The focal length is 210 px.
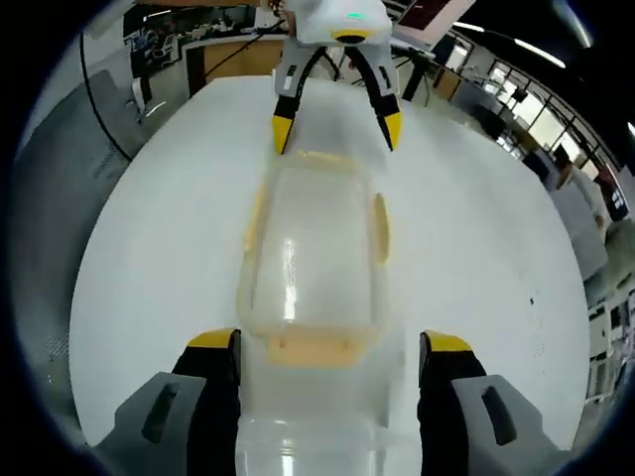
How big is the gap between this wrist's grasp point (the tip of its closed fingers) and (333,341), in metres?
0.02

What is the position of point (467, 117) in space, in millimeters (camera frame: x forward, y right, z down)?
(3067, 2954, -2590)

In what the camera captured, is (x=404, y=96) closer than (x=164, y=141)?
No

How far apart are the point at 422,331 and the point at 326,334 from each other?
0.263 feet

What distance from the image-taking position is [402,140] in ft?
0.95

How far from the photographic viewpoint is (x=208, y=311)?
0.13m

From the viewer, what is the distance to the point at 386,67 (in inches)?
5.89

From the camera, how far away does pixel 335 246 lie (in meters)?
0.17

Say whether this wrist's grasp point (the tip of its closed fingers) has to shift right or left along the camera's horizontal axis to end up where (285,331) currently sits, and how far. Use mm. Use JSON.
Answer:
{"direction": "left", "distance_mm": 39}

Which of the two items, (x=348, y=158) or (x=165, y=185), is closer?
(x=165, y=185)

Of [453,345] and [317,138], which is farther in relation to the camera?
[317,138]

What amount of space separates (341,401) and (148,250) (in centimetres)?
20.1

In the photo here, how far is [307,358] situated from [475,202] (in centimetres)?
30.2

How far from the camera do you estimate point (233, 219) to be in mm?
170

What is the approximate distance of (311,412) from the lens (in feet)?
0.36

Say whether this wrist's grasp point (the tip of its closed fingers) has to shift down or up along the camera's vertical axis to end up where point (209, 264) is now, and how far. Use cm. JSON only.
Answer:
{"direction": "up", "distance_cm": 3.7}

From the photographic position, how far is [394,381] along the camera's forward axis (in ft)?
0.42

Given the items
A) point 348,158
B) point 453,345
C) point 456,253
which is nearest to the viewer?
point 453,345

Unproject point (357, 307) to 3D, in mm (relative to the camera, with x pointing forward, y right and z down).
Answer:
(152, 24, 50)

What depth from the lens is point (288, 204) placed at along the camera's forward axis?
187 mm

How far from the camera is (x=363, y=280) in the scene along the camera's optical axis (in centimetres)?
16.4

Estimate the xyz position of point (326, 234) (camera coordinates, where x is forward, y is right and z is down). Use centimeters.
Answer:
(17.9, 0.1, -0.6)

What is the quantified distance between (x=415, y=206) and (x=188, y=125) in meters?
0.34

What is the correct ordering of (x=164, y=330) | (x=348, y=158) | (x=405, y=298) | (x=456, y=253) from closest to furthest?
(x=164, y=330), (x=405, y=298), (x=456, y=253), (x=348, y=158)

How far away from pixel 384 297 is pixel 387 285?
0.01 m

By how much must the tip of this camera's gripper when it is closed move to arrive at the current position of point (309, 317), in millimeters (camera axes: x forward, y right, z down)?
(15, -23, -1)

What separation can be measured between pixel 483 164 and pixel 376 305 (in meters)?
0.42
